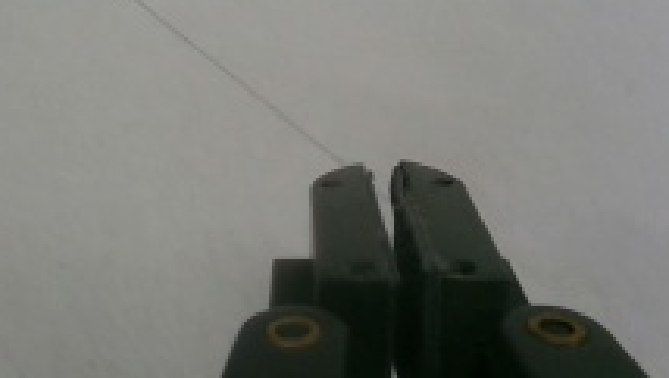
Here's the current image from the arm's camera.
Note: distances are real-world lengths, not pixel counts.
Question: Checking: how far is pixel (132,267) from pixel (336,85)? Reply in plain English.
Answer: About 70 millimetres, straight-line.

Question: Could you estimate how far pixel (195,373) is from the camera? Reply in plain English.
Answer: 158 millimetres or so.

Question: What's the distance from my viewpoint to pixel (132,267)? Reply in plain English.
Answer: 171 millimetres.

Question: Is pixel (651,257) further back in the scene than pixel (39,79)?
Answer: no

Question: what's the real distance pixel (39,79) to pixel (192,270)
Reply in plain English.
Answer: Estimated: 79 millimetres.

Question: What's the distance to pixel (336,85) from the camera position? Reply in plain English.
Answer: About 181 millimetres.

Question: Tell me how far into the scene pixel (192,270) sits, measured from the camera. Reply in plain English.
Answer: Somewhere near 168 millimetres.

